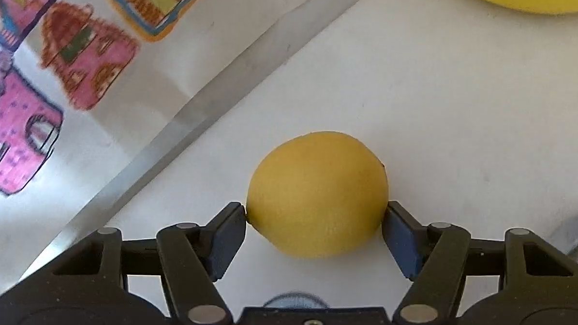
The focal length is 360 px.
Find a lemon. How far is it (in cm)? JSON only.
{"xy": [318, 192], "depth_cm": 11.7}
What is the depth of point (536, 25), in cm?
19.9
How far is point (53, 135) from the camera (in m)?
0.163
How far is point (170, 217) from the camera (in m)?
0.204
